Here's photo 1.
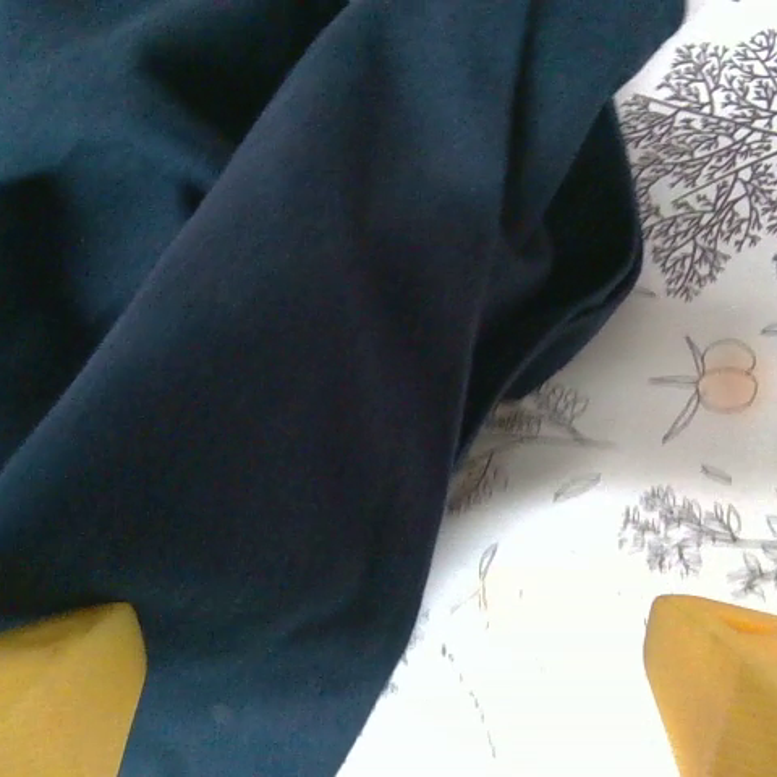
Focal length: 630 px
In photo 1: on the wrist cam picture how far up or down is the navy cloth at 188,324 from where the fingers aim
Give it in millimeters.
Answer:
Looks like 43 mm up.
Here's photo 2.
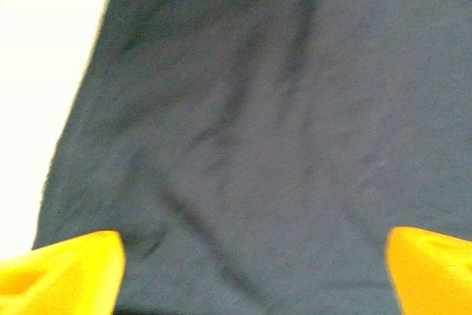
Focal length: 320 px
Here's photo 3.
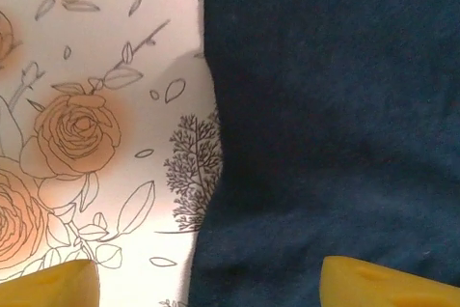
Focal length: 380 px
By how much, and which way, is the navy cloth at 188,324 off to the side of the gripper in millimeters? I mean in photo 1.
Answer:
28 mm to the left, more or less.
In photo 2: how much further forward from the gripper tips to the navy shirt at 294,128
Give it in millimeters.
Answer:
Something like 136 mm.
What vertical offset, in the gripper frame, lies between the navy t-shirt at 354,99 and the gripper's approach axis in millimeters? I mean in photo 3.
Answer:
The navy t-shirt at 354,99 is 30 mm up.
